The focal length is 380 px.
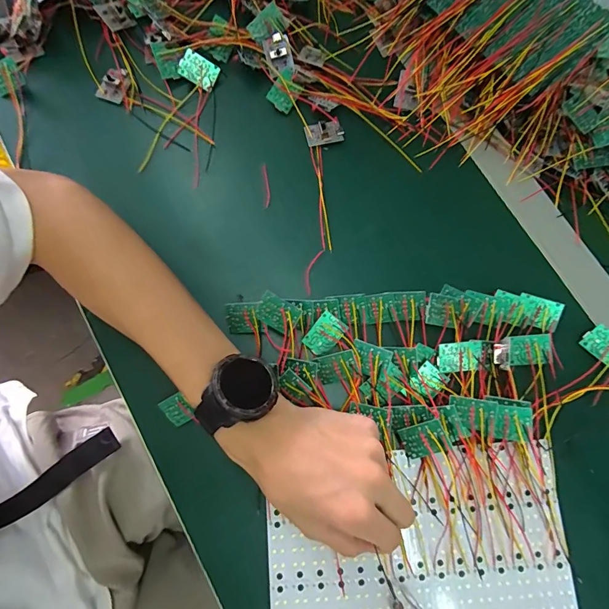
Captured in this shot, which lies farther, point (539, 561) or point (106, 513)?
point (106, 513)

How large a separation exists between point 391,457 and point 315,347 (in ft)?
0.362

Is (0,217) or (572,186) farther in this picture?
(572,186)

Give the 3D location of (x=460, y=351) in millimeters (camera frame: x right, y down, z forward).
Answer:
(129, 39, 316)

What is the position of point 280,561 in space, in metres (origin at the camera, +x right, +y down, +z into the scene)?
(-0.019, 0.203, 0.301)

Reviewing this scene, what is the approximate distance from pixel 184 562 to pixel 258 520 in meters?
0.203

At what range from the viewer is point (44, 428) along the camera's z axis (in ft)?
1.284

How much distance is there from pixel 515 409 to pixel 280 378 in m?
0.191

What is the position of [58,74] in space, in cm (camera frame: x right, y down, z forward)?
(-25.6, -24.0, 39.7)

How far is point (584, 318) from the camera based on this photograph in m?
0.349

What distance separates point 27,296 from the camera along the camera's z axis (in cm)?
105.6

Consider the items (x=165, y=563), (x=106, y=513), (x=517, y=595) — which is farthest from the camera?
(x=165, y=563)

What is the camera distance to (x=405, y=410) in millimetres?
312

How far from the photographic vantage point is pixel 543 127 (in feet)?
1.230

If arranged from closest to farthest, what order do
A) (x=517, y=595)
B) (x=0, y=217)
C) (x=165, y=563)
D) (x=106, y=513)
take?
(x=0, y=217)
(x=517, y=595)
(x=106, y=513)
(x=165, y=563)

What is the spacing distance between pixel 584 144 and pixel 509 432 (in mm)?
290

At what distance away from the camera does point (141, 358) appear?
346 mm

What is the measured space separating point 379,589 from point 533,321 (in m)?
0.256

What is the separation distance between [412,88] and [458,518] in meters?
0.397

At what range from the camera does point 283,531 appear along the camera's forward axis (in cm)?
30.6

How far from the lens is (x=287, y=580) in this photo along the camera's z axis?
0.299 m

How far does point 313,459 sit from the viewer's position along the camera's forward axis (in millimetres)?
258

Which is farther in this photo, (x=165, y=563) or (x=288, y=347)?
(x=165, y=563)
